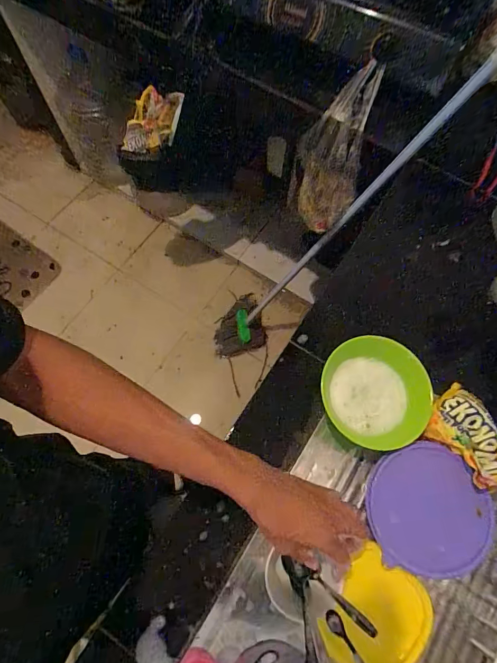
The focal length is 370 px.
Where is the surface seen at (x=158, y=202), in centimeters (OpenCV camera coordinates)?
(-36.8, -52.7, 151.5)

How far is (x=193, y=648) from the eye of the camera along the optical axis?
0.45 meters

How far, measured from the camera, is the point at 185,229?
1.55 meters

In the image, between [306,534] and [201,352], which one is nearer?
[306,534]

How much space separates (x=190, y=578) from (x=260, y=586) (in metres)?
0.09

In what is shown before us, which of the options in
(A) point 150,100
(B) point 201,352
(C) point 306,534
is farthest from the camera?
(B) point 201,352

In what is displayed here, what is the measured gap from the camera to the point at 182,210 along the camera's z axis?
1.51 meters

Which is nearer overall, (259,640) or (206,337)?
(259,640)

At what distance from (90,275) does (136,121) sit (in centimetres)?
74.5

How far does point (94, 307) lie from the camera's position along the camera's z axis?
151.1 centimetres

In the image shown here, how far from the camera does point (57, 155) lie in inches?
63.53

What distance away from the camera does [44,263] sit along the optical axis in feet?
5.01

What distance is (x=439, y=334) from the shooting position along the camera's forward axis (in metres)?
0.72

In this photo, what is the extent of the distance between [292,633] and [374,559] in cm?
13.7

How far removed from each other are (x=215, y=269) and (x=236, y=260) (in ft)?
0.32

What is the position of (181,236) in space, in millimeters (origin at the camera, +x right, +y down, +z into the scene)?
(-282, -402, 1565)

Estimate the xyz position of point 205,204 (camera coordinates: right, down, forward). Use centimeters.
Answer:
(-17.2, -50.6, 148.6)

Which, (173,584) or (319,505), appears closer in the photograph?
(319,505)

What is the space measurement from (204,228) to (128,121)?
0.59 meters

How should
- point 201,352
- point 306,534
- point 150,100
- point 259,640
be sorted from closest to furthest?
point 306,534 < point 259,640 < point 150,100 < point 201,352

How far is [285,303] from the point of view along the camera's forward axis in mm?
1404

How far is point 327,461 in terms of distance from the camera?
0.53m

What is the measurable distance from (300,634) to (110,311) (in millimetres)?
1297
